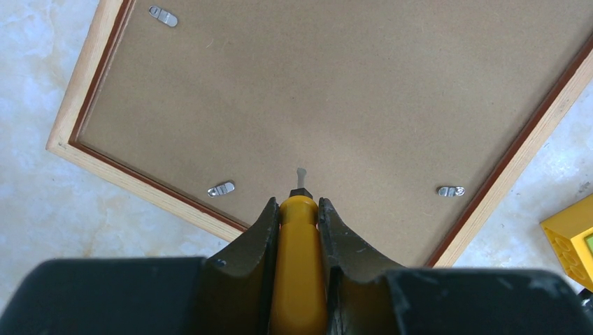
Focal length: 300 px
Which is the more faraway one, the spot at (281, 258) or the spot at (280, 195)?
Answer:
the spot at (280, 195)
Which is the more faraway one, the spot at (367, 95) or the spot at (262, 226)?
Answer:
the spot at (367, 95)
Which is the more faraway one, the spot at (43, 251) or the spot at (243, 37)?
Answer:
the spot at (43, 251)
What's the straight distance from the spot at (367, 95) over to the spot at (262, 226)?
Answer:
6.4 inches
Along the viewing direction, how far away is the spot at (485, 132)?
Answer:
9.5 inches
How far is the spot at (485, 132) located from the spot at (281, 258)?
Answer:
8.6 inches
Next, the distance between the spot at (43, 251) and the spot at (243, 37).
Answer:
10.3 inches
